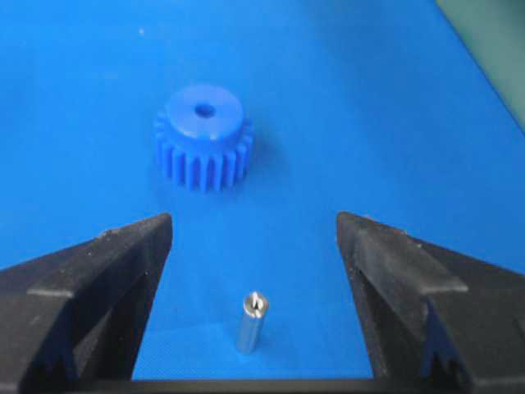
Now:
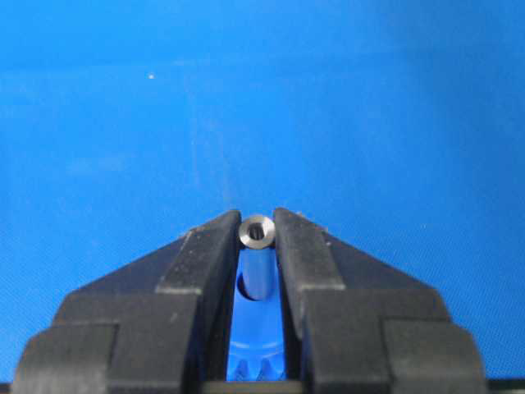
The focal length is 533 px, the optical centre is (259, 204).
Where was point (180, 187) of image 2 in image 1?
[159, 88]
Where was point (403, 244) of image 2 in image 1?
[307, 124]
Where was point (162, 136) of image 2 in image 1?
[148, 61]
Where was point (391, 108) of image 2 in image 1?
[304, 54]
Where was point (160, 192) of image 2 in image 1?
[146, 89]
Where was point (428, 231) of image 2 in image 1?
[324, 119]
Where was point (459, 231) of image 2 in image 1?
[345, 119]
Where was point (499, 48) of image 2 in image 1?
[380, 26]
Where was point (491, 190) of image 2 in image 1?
[368, 99]
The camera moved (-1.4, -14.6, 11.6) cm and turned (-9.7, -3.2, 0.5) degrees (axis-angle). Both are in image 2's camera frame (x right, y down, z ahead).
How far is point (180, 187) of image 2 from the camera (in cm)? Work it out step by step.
Match in image 1: (159, 88)
Lens distortion: small
With the camera's turn undone = (159, 88) rotated by (9.7, 3.2, -0.5) degrees = (184, -9)
Shift in y = -9 - 187 = -196 px
Pixels from centre = -9 - 204 = -213 px
Depth = (focal length * move down - pixels from centre * move ahead) / shift = (533 * (-14.6) - (-213) * 11.6) / (-196) = (-7781.8 - (-2470.8)) / (-196) = -5311 / (-196) = 27.1 cm
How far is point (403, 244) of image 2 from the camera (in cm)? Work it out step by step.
Match in image 1: (307, 124)
Lens distortion: small
With the camera's turn undone = (307, 124) rotated by (9.7, 3.2, -0.5) degrees = (339, 27)
Shift in y = 27 - 244 = -217 px
Pixels from centre = 27 - 204 = -177 px
Depth = (focal length * move down - pixels from centre * move ahead) / shift = (533 * (-14.6) - (-177) * 11.6) / (-217) = (-7781.8 - (-2053.2)) / (-217) = -5728.6 / (-217) = 26.4 cm
